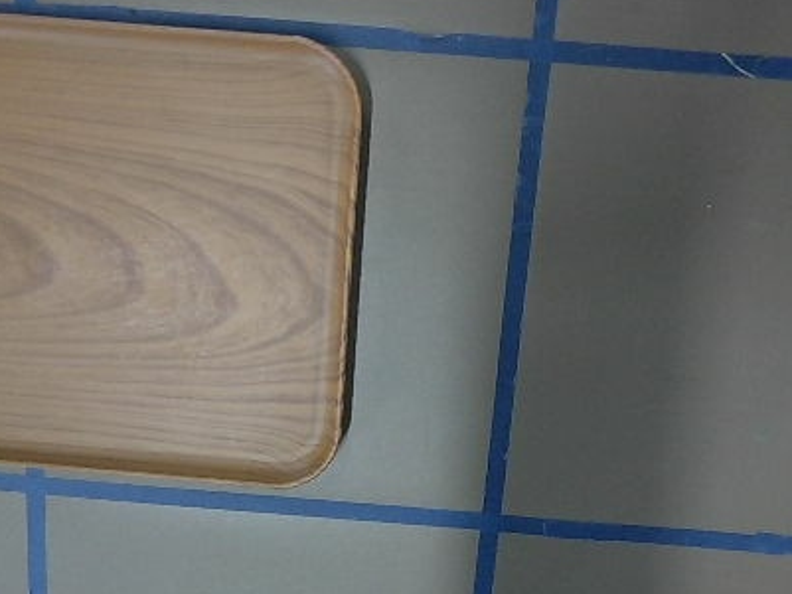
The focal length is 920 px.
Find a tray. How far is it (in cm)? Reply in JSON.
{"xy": [60, 239], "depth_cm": 45.6}
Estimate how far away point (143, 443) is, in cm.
48.0
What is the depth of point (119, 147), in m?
0.44
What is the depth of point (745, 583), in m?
0.49
